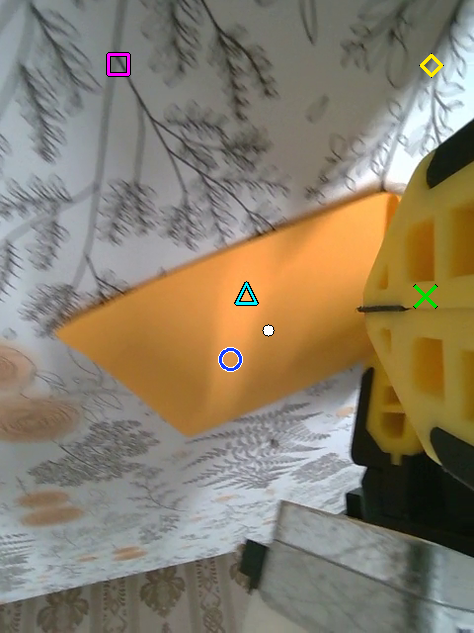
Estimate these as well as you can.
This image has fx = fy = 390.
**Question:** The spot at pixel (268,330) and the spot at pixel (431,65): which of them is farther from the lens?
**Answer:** the spot at pixel (268,330)

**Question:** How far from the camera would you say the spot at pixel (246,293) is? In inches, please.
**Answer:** roughly 4.9 inches

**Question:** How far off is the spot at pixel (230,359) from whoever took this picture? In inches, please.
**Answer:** roughly 5.9 inches

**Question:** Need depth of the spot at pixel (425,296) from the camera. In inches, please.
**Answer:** roughly 2.5 inches

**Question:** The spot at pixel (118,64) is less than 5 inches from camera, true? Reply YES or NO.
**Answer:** YES

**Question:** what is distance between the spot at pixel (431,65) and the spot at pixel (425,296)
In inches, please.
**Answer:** roughly 2.2 inches

